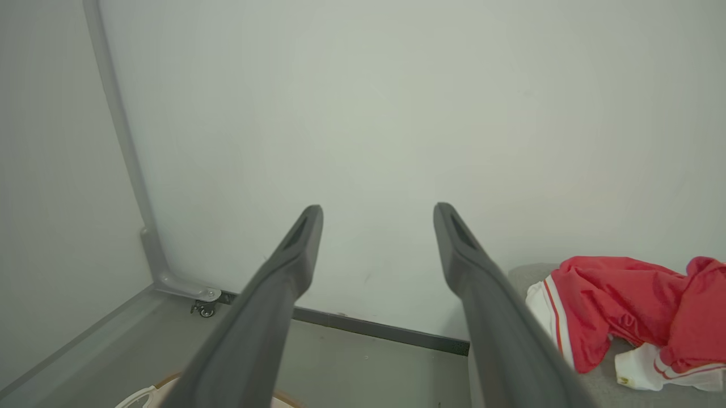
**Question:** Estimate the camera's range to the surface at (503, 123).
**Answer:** Maybe 45.3 centimeters.

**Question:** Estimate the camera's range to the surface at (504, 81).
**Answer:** Maybe 43.0 centimeters.

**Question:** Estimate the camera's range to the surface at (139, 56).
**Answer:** Maybe 58.0 centimeters.

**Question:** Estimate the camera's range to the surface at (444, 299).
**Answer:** Maybe 62.5 centimeters.

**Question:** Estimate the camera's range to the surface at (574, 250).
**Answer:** Maybe 50.4 centimeters.

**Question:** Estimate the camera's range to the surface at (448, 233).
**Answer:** Maybe 9.1 centimeters.

